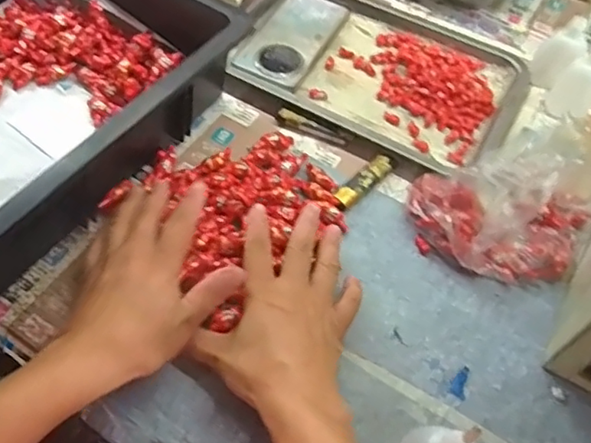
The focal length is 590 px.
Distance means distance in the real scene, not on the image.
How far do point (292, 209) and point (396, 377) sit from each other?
15.8 centimetres

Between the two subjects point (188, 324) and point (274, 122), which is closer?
point (188, 324)

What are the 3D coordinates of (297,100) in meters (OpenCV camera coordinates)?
(0.000, -0.120, 0.583)

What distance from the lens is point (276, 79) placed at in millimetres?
602

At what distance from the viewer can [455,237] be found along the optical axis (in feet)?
1.64

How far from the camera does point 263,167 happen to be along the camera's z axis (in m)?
0.54

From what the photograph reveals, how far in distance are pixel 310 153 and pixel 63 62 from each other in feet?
0.85

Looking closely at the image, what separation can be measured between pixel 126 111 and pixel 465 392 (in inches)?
12.88

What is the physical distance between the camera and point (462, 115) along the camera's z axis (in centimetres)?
61.2

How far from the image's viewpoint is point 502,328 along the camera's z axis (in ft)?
1.59

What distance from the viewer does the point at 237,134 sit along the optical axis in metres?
0.57

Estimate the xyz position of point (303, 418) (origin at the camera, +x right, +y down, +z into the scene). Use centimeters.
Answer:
(0.3, 11.6, 35.4)

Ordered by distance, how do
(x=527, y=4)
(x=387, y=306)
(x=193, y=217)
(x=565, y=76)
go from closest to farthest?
(x=193, y=217) < (x=387, y=306) < (x=565, y=76) < (x=527, y=4)

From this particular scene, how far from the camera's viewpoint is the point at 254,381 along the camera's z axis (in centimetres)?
37.3

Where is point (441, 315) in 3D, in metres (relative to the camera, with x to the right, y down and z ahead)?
(0.112, 0.074, 0.482)

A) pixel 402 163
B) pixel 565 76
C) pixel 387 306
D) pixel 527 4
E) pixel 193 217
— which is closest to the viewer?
pixel 193 217

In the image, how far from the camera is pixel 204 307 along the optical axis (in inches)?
16.10

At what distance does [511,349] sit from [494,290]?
0.05 metres

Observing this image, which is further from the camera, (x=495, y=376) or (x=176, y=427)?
(x=495, y=376)

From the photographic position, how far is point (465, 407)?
442 mm

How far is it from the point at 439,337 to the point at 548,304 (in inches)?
4.09

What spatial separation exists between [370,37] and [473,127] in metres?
0.17

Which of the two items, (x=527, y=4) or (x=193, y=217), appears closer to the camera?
(x=193, y=217)
